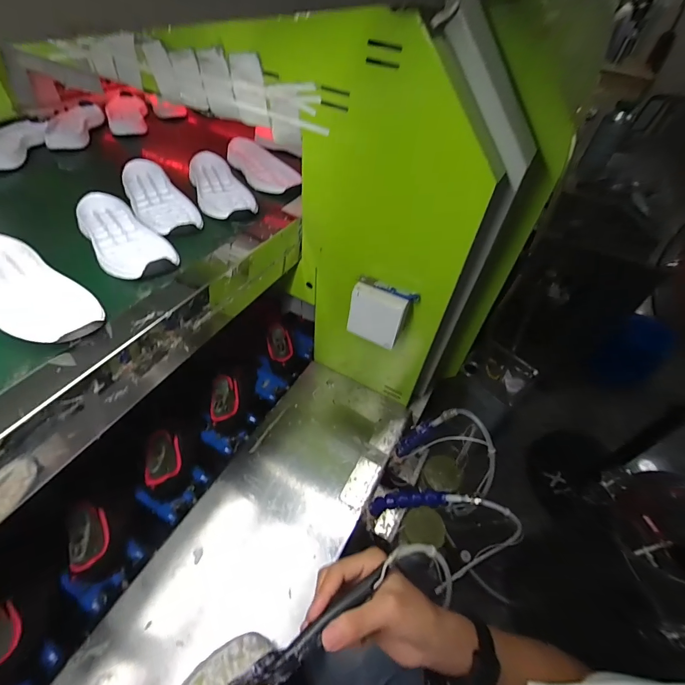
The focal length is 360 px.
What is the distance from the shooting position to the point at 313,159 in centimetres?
48.9

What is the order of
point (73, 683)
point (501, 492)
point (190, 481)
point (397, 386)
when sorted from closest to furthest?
1. point (73, 683)
2. point (190, 481)
3. point (397, 386)
4. point (501, 492)

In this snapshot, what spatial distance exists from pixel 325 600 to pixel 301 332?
1.980 ft

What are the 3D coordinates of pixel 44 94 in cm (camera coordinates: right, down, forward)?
(-66.5, -55.2, 79.9)

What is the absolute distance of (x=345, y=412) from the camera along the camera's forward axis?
2.373ft

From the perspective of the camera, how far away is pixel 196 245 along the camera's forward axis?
1.651 feet

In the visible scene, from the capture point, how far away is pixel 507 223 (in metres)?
0.571

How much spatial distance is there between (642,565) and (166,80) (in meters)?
1.178

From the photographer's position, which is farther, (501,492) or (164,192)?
(501,492)

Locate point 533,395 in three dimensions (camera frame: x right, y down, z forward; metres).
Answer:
(0.704, 0.195, 1.325)

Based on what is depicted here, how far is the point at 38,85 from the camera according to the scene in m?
0.788

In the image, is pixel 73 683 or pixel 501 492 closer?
pixel 73 683

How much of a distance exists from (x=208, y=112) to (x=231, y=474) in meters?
0.575

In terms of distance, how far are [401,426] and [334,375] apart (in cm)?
17.6

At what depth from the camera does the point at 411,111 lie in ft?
1.305

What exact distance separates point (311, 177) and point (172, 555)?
59.1cm

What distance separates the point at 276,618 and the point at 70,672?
0.826ft

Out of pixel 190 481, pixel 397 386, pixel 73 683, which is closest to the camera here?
pixel 73 683

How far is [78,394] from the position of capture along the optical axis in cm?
34.0

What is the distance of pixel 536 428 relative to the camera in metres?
1.349

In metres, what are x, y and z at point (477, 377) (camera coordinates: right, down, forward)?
(0.469, 0.123, 1.246)

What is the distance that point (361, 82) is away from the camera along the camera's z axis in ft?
1.320

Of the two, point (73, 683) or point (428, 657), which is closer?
point (428, 657)
